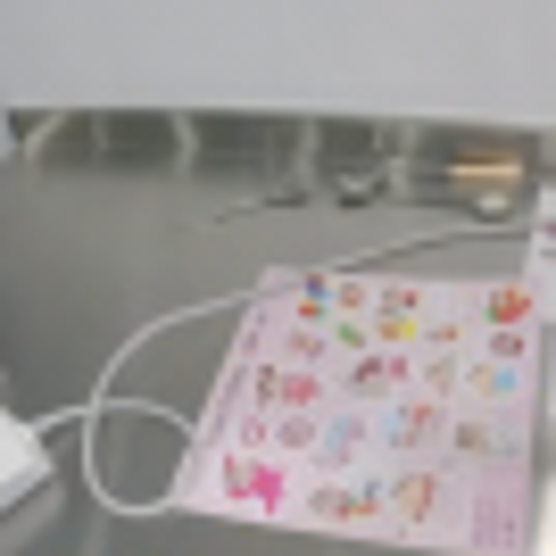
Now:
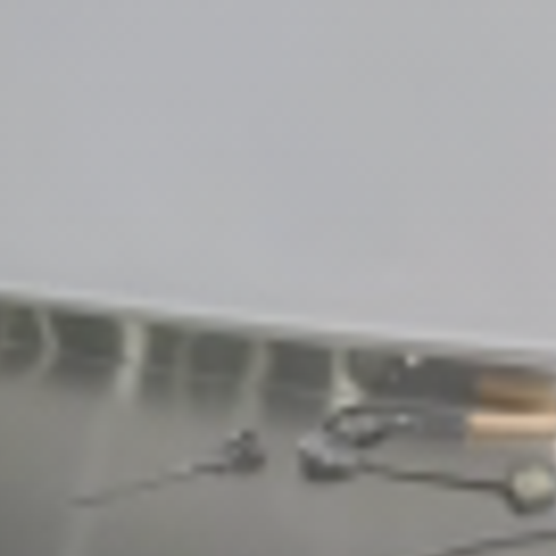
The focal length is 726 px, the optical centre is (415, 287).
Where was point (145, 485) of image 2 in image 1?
[225, 214]
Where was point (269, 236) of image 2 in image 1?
[317, 45]
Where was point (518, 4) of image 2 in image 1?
out of view
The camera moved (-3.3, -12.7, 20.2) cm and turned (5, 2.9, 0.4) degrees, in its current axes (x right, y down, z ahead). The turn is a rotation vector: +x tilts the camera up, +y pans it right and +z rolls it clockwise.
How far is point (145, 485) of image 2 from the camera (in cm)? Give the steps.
Match in image 1: (225, 214)
Lens distortion: too large to triangulate
Depth by eye: about 40.1 cm
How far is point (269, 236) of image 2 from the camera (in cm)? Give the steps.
Match in image 1: (317, 45)
Lens distortion: too large to triangulate
Depth by eye: about 41.0 cm
